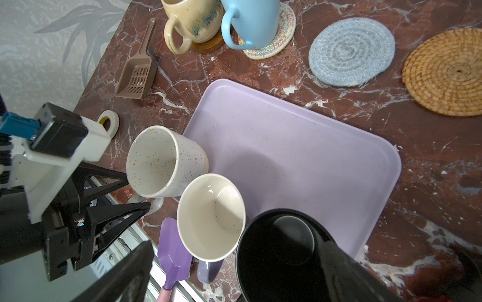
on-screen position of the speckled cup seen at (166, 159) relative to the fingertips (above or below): Above.
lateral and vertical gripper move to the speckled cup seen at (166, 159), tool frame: 118 millimetres left and 61 millimetres down.
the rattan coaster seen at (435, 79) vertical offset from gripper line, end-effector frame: 68 millimetres up.
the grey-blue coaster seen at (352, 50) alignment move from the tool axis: 177 millimetres right and 99 millimetres up.
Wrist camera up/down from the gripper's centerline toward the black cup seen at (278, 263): Down.
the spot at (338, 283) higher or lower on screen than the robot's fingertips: Lower.
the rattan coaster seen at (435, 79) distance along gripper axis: 162 millimetres.
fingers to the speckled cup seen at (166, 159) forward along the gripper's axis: 206 millimetres.
